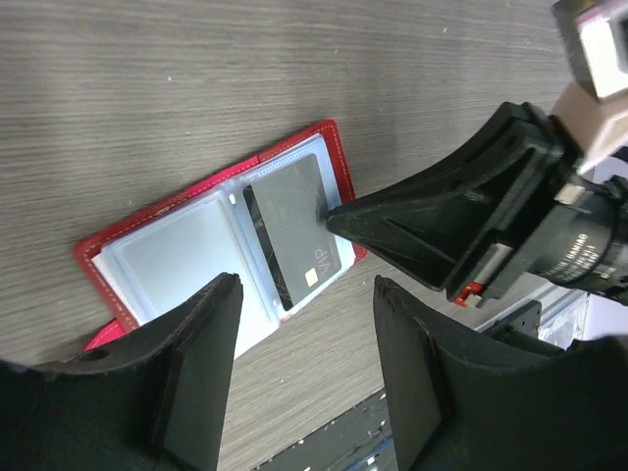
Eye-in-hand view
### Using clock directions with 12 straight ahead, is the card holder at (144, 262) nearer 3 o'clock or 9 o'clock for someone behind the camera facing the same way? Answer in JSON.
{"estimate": "9 o'clock"}

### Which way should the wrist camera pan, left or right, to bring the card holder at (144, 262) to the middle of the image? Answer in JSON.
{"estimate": "left"}

